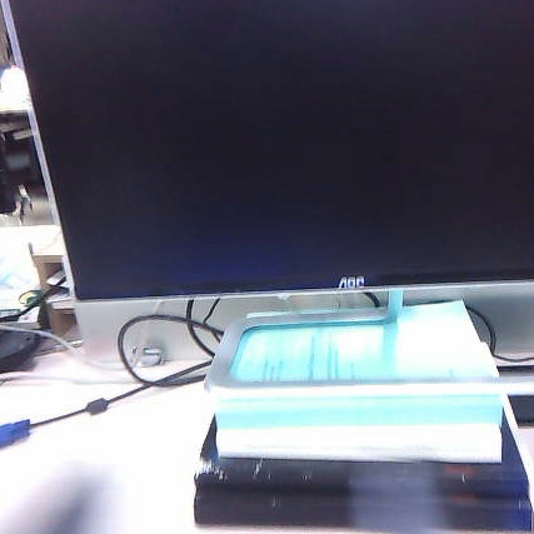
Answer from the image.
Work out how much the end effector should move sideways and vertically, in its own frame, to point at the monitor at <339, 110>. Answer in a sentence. To line the gripper up with the monitor at <339, 110> in its own frame, it should move 2.6 cm to the right and 7.9 cm down.
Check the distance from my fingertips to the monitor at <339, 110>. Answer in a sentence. The distance separating the monitor at <339, 110> from the fingertips is 40.1 cm.
